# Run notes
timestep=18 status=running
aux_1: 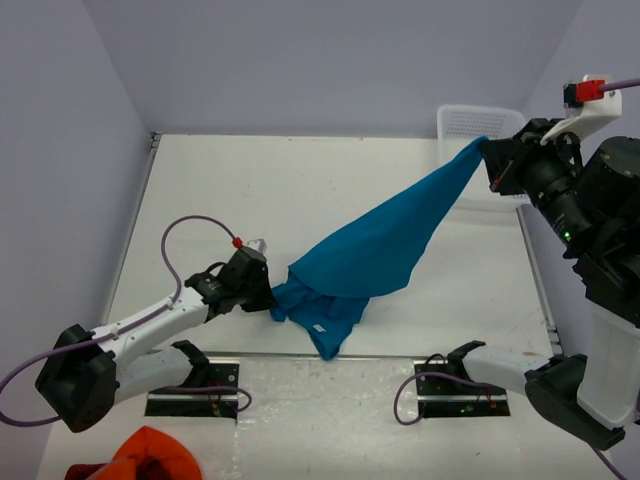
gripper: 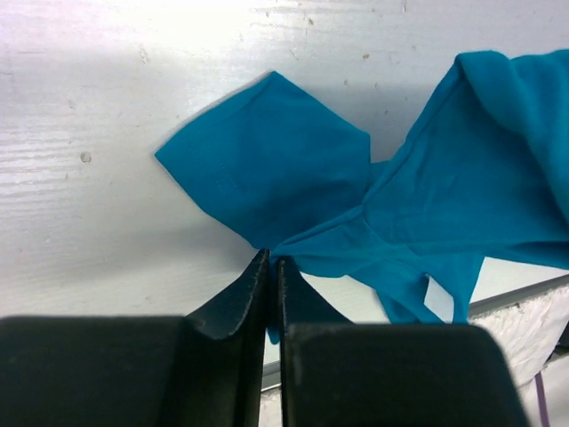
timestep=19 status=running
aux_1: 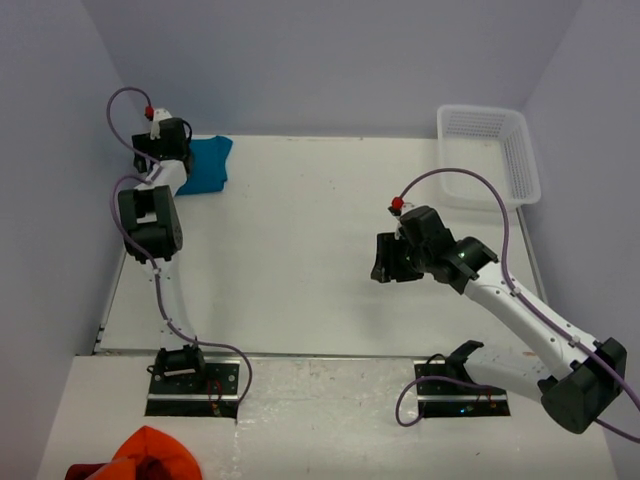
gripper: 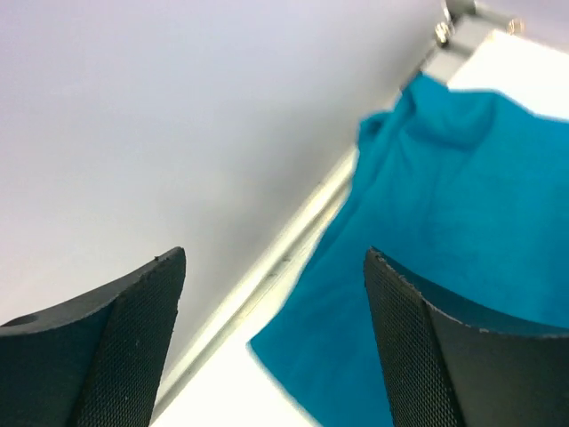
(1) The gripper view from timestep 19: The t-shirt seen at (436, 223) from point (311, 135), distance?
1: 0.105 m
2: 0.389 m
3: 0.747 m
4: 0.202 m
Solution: 1
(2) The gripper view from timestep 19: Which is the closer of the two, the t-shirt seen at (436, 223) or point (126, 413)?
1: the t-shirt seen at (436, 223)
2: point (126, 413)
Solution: 2
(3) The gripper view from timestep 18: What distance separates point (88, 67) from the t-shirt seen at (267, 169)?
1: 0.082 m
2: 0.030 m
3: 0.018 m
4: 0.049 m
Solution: 1
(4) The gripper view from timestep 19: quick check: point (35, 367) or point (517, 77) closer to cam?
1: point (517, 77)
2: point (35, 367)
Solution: 2
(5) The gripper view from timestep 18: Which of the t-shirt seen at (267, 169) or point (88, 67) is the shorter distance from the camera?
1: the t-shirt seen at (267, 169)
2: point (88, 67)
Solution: 2
